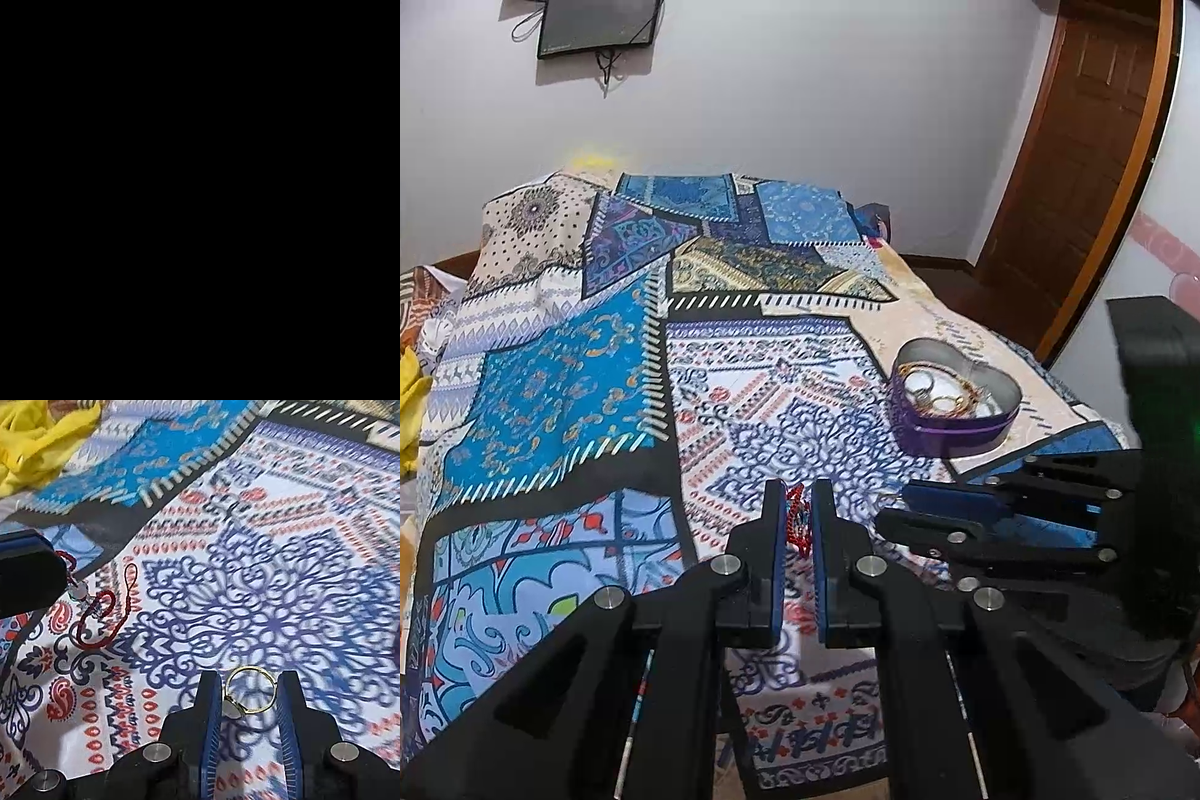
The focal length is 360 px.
(1) Which one is farther, camera-wise: point <233, 599> or point <156, 726>? Answer in a sentence.
Solution: I'd go with point <233, 599>.
(2) Which one is farther, camera-wise: point <21, 609> or point <89, 557>? Answer in a sentence.
Solution: I'd go with point <89, 557>.
(3) Which one is farther, camera-wise: point <330, 593> or point <125, 533>? Answer in a sentence.
Solution: I'd go with point <125, 533>.
